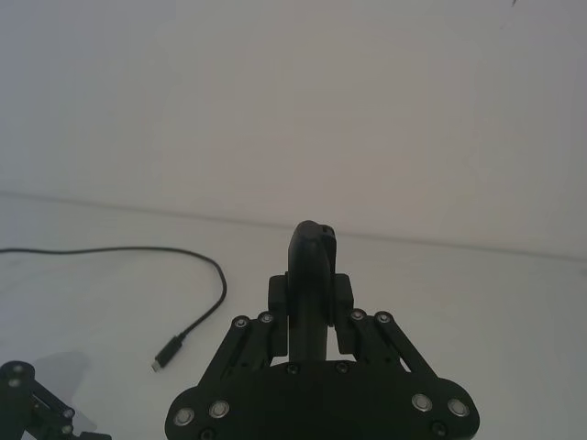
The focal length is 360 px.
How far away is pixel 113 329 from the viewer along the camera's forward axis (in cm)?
33.7

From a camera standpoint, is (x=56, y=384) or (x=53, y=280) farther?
(x=53, y=280)

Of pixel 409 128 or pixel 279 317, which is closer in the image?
pixel 279 317

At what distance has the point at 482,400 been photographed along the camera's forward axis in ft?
0.880

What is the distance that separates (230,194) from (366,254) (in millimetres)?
250

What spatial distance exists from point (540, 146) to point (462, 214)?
5.09 inches

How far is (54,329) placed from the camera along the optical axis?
1.088 ft

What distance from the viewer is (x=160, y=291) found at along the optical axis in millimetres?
390

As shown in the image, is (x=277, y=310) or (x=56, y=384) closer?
(x=277, y=310)

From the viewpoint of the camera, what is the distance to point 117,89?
1.779 ft

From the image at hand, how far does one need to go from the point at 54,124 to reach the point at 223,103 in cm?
30.0

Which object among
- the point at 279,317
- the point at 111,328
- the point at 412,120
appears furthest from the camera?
the point at 412,120

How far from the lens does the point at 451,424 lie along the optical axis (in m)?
0.094

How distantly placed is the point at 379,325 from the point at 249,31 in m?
0.445

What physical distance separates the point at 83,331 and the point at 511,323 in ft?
1.329

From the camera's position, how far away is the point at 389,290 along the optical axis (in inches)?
15.29

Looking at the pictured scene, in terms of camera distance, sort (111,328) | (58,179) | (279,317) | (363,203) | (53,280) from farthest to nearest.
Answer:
(58,179) → (363,203) → (53,280) → (111,328) → (279,317)

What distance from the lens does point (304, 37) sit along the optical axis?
18.02 inches

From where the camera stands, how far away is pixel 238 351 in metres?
0.135

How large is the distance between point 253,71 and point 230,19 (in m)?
0.068

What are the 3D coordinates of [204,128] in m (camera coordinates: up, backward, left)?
(0.139, -0.546, 0.138)

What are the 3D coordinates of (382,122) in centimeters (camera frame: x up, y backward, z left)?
(13.2, -48.7, -11.8)

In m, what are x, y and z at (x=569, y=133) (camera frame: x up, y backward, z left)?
(0.108, -0.445, -0.341)
